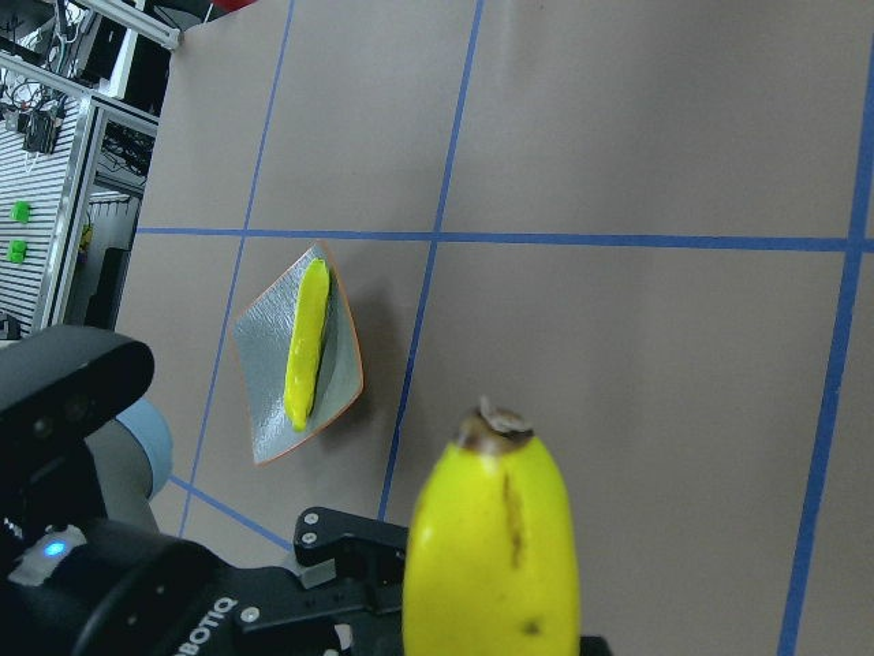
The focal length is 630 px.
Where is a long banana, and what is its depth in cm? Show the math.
Location: (489, 580)
Edge pixels: (410, 528), (571, 528)
Apparent size = 571 - 410 = 161 px
Physical size ≈ 3.8 cm
Depth = focal length * physical size / apparent size = 630 * 3.8 / 161 = 14.9 cm
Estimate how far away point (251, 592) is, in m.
0.21
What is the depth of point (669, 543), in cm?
49.3
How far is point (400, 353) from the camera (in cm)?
71.9
